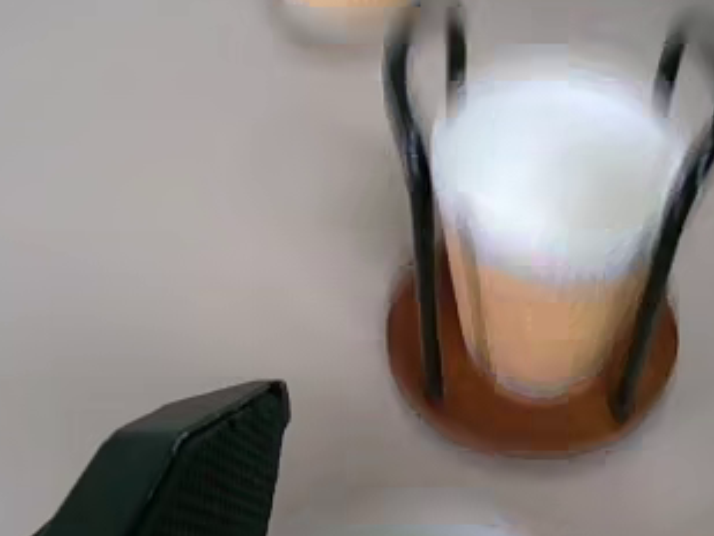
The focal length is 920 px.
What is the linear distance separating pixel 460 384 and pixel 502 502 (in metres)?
0.042

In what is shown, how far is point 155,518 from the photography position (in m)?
0.071

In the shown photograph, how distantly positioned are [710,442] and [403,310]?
0.386ft

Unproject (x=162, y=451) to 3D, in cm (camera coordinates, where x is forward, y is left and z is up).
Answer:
(7.7, 1.6, -1.5)

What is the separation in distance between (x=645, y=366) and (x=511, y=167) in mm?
108

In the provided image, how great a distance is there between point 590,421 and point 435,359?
0.191 feet

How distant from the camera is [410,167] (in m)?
0.257

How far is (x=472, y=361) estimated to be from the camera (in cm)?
31.1

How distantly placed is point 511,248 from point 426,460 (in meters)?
0.097

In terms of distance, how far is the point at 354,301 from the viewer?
34.1 cm

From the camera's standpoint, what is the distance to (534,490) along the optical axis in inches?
11.49

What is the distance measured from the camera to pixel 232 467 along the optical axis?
88 mm

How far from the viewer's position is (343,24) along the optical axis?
1.356 feet

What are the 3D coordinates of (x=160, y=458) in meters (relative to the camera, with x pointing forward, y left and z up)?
(0.076, 0.016, -0.016)

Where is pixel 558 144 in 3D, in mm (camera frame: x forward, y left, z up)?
(245, -54, 33)

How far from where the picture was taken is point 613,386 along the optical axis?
0.978ft

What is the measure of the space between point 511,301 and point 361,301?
95 millimetres

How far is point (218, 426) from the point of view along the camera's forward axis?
0.085m
